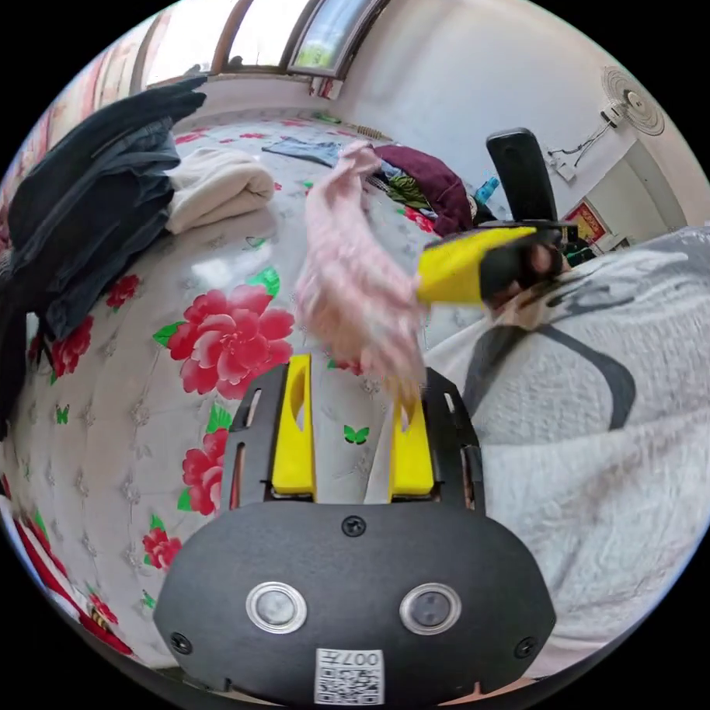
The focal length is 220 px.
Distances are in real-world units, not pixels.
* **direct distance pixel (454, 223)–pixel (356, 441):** 33.8 inches.
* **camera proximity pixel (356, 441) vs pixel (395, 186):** Pixel (356, 441).
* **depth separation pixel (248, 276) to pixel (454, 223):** 12.7 inches.
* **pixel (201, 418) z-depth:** 10.5 inches.
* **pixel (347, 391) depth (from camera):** 14.3 inches.
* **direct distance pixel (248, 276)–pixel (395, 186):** 28.5 inches.
